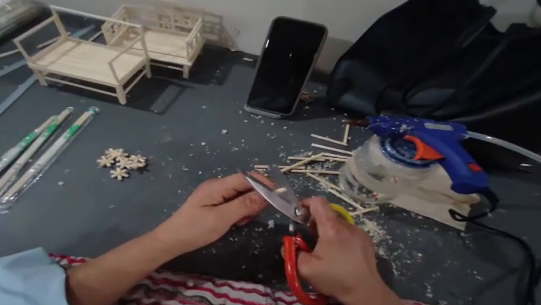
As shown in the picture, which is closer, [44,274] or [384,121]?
[44,274]

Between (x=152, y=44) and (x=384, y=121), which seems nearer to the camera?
(x=384, y=121)

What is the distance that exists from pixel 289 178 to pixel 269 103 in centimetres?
16.0

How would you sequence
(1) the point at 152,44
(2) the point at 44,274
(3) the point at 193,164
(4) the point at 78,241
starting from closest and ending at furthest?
(2) the point at 44,274
(4) the point at 78,241
(3) the point at 193,164
(1) the point at 152,44

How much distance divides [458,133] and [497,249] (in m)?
0.220

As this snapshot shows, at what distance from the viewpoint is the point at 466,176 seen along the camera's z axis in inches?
11.64

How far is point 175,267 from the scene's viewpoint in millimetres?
311

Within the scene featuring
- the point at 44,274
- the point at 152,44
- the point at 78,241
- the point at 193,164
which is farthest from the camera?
the point at 152,44

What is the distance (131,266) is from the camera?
248 mm

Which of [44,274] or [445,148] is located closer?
[44,274]

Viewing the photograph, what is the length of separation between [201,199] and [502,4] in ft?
1.747

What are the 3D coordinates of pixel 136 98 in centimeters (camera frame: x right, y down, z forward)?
(-20.9, -10.6, 48.4)

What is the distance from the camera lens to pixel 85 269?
0.793ft

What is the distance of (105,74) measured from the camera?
1.424 feet

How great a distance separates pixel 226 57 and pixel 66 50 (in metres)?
0.257

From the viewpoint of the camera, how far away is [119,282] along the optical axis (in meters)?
0.243

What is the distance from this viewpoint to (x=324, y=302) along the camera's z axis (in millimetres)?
293

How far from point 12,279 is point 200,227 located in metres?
0.159

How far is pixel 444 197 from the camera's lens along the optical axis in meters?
0.453

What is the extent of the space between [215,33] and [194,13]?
0.070 meters

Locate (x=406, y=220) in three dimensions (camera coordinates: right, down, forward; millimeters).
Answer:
(171, 117, 410)

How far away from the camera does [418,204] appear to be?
42.7cm

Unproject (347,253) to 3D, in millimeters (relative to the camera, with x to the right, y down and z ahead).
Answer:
(67, 120, 275)
